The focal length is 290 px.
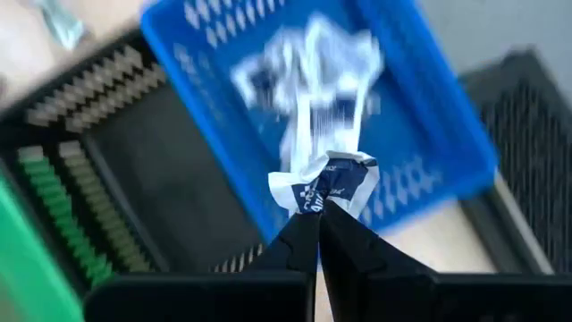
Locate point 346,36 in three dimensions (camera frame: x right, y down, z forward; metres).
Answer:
(0.036, -0.078, 0.178)

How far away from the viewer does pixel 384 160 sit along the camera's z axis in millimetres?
184

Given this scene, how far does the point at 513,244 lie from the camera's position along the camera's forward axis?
171mm

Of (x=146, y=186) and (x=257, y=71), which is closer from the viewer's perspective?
(x=257, y=71)

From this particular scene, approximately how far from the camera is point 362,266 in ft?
0.198

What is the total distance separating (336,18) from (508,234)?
16.7cm

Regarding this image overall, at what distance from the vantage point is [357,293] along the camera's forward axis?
0.200 feet

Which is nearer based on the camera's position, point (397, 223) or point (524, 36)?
point (397, 223)

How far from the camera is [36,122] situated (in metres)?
0.166

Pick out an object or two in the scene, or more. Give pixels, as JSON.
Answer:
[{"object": "small white packet", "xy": [326, 182]}]

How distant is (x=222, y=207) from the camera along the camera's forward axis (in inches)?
7.81

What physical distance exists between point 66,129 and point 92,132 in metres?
0.016

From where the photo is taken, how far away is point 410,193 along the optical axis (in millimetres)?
152

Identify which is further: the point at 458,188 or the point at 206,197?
the point at 206,197

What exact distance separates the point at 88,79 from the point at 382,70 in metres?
0.166

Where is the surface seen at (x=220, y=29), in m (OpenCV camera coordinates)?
(-0.040, -0.079, 0.171)

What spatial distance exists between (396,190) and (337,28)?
0.105m

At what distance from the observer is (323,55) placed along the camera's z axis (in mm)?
164
